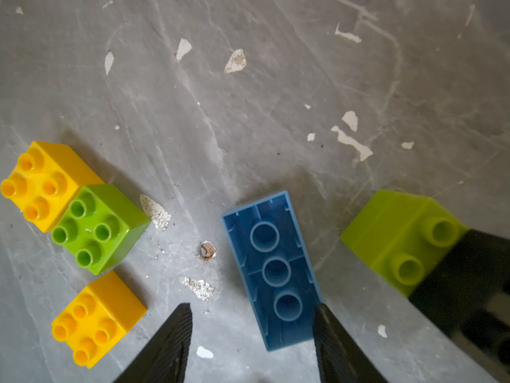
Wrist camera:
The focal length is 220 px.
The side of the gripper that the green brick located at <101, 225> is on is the left.
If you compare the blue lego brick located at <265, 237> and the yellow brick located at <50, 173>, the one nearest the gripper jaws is the blue lego brick.
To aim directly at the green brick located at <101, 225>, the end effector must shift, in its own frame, up.
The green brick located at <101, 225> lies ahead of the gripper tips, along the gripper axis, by 1 inch.
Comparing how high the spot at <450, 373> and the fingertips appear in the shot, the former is lower.
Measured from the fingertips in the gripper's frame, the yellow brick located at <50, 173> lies 4.0 inches left, 1.9 inches up and 1.5 inches forward.
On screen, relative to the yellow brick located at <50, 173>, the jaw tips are lower.
